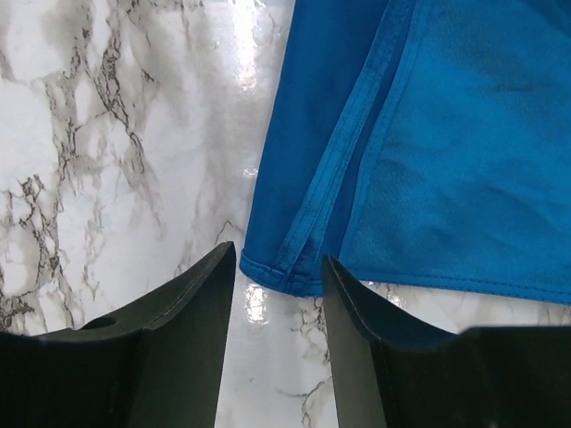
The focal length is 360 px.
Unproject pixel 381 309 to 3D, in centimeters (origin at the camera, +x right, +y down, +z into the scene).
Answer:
(2.4, 2.3, 8.8)

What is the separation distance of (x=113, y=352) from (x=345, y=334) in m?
0.05

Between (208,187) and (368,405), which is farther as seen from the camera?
(208,187)

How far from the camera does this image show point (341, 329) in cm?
8.6

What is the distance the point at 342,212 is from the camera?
0.614 ft

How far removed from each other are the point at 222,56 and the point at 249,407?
194 millimetres

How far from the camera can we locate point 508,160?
180mm

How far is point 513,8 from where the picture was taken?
171mm

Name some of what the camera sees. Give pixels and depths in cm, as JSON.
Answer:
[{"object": "napkin", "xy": [436, 159], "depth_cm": 18.1}]

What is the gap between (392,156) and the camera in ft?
0.60

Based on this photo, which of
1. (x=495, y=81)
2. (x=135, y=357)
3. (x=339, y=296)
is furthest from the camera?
(x=495, y=81)

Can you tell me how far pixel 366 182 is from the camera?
0.605ft

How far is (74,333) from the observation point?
70 millimetres

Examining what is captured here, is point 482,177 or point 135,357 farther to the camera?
point 482,177

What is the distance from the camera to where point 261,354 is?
8.07 inches

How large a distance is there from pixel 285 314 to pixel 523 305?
13.4 cm

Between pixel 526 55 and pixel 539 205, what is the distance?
7.5 centimetres

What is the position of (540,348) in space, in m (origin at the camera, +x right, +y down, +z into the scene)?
(0.024, 0.012, 0.033)
